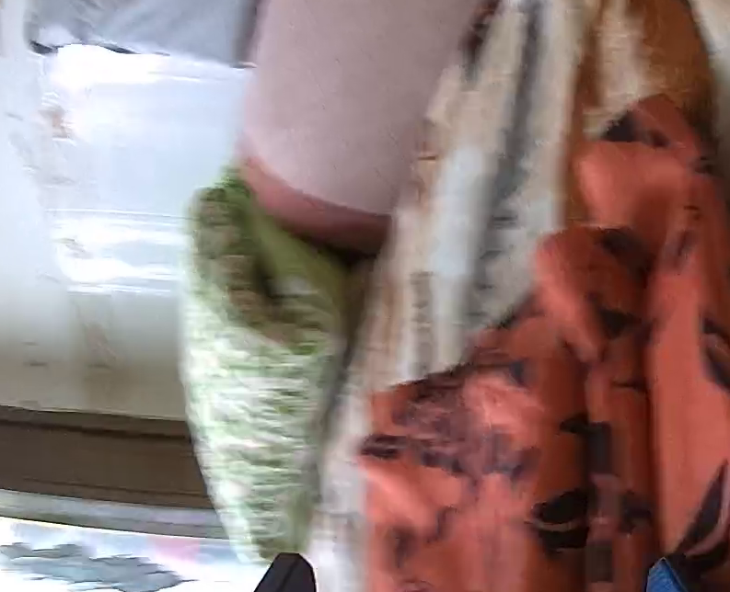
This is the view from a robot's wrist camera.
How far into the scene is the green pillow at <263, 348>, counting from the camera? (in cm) 61.0
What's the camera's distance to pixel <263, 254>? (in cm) 69.0
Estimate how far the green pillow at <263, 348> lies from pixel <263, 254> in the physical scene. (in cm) 13.6
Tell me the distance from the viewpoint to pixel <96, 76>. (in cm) 77.9
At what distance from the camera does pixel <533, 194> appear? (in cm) 28.7
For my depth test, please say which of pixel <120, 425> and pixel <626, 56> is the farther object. pixel <120, 425>
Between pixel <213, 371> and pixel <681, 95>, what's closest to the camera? pixel <681, 95>
